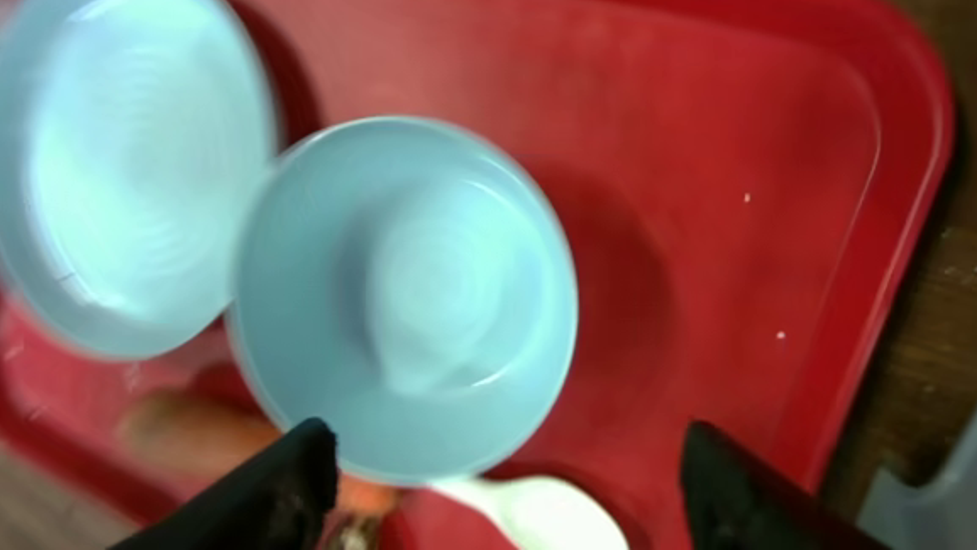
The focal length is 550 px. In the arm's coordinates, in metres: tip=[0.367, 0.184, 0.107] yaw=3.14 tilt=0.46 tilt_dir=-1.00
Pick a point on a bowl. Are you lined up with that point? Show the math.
Bowl: pixel (400, 295)
Where the gripper would land: (580, 334)
Gap right in the picture ≈ -0.076 m
Gap up in the picture ≈ 0.008 m
Picture right, in the arm's axes = (cos(yaw), sin(yaw)) = (cos(3.14), sin(3.14)) = (-1.000, 0.002)
Picture up, in the arm's axes = (-sin(yaw), cos(yaw)) = (-0.002, -1.000)
Move = gap right * picture right + gap up * picture up = -0.076 * (-1.000, 0.002) + 0.008 * (-0.002, -1.000) = (0.076, -0.008) m
Target = tip + move = (0.367, 0.184) + (0.076, -0.008) = (0.443, 0.176) m
Length of the move = sqrt(0.076^2 + (-0.008)^2) = 0.076 m
Lined up (within 0.02 m)? 0.076 >= 0.02, so no
